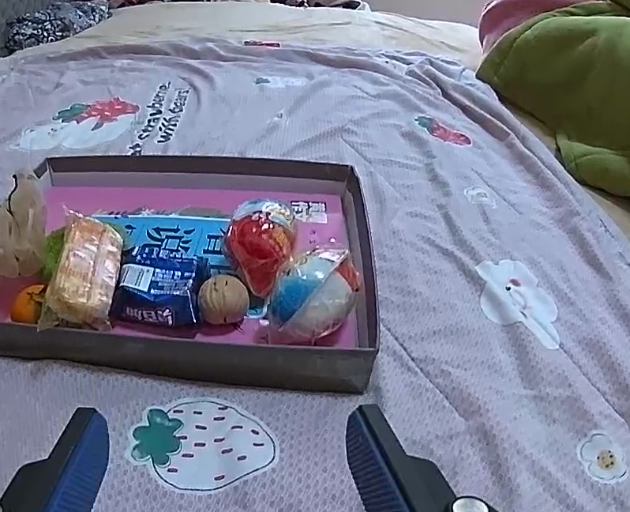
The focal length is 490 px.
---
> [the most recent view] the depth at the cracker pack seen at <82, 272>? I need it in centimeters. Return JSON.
{"answer_cm": 26.2}
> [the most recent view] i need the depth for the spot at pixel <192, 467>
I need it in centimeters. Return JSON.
{"answer_cm": 21.7}
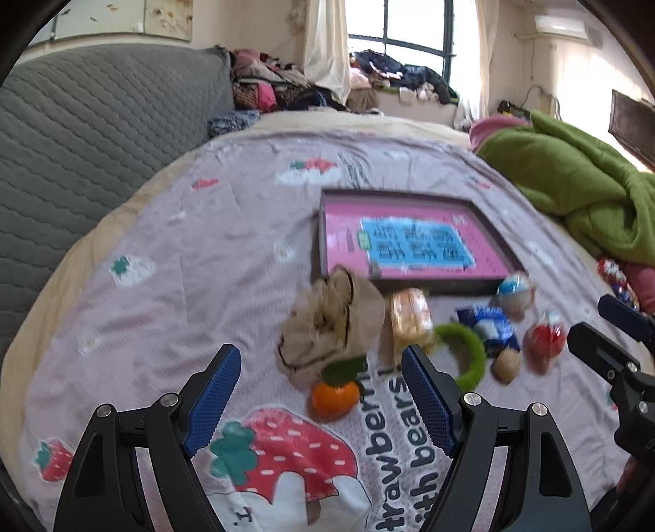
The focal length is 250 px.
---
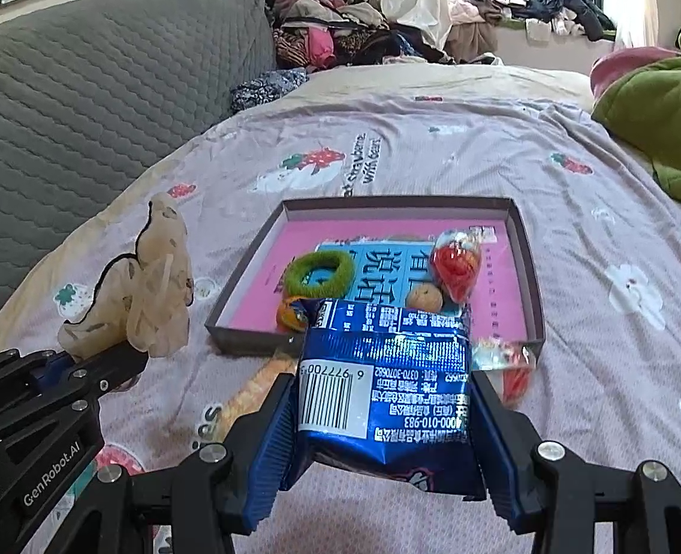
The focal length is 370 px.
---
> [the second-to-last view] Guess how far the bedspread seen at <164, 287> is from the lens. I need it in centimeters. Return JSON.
{"answer_cm": 28.1}
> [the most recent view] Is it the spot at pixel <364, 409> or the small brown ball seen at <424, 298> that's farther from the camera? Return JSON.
{"answer": "small brown ball seen at <424, 298>"}
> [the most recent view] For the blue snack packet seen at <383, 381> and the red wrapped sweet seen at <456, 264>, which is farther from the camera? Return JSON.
{"answer": "red wrapped sweet"}
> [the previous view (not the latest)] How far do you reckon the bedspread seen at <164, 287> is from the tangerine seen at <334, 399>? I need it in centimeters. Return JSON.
{"answer_cm": 25.1}
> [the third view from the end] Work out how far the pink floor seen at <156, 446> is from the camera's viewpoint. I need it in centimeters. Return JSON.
{"answer_cm": 22.4}
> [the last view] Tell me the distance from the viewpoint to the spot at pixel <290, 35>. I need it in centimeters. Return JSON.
{"answer_cm": 157.9}
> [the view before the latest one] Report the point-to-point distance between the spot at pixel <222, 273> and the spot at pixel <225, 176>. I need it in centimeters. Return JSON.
{"answer_cm": 34.6}
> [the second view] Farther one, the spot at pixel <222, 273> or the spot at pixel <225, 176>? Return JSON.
{"answer": "spot at pixel <225, 176>"}
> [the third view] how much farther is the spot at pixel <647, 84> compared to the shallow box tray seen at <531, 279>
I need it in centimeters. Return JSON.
{"answer_cm": 13.8}
